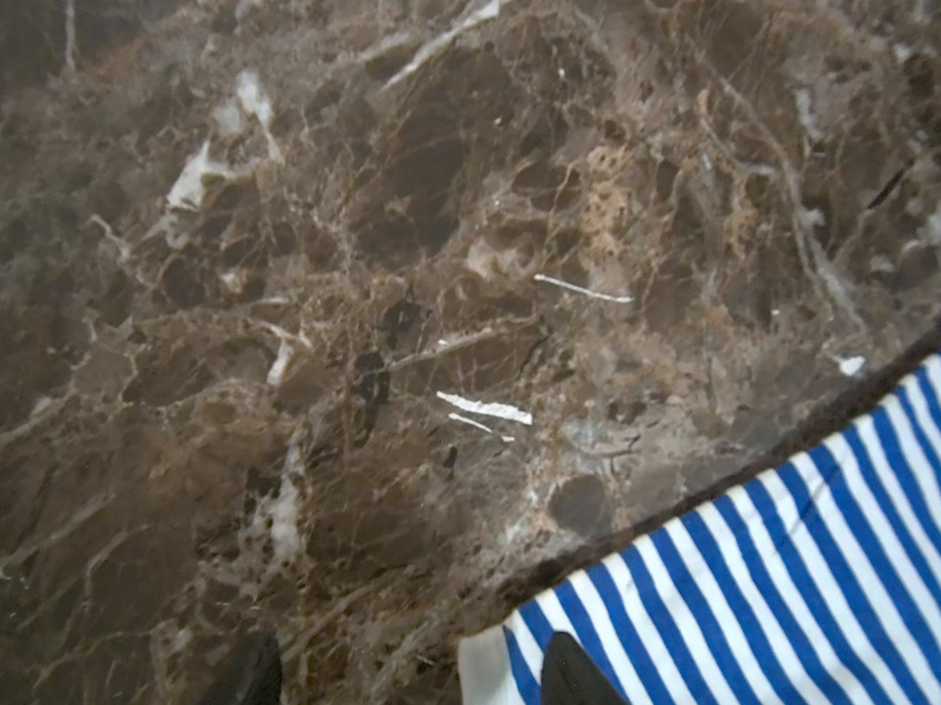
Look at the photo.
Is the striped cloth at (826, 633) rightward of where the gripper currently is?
yes
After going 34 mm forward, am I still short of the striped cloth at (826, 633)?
no
